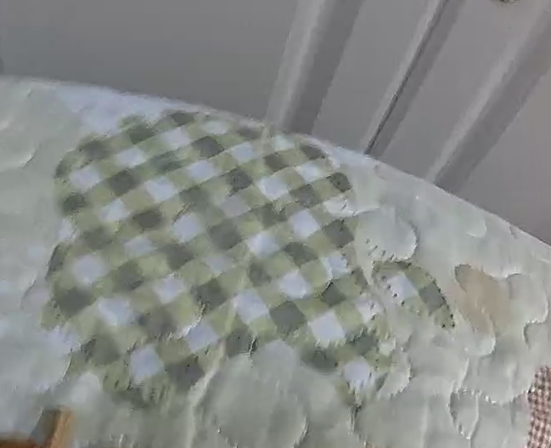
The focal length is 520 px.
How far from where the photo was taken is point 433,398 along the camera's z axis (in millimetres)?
144

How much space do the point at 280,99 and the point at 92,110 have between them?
0.295 metres

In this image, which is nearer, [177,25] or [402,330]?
[402,330]

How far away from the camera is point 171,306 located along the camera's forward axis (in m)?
0.136

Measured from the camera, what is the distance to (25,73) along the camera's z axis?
0.426 metres

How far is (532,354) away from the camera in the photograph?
167mm

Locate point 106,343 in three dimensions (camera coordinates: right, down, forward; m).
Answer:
(-0.043, 0.030, 0.125)

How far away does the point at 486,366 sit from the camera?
15.7 cm

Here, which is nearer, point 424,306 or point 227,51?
point 424,306

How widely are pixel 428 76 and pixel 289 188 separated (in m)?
0.300

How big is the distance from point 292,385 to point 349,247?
0.051 meters

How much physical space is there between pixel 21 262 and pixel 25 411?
0.144ft

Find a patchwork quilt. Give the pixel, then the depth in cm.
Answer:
(203, 272), 14.5 cm

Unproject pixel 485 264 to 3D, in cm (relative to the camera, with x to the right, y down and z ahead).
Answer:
(7.7, 0.9, 18.2)

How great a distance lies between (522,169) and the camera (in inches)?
18.96

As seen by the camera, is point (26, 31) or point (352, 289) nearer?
point (352, 289)

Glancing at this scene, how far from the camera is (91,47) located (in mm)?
410

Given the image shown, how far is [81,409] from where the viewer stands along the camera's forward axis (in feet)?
0.370
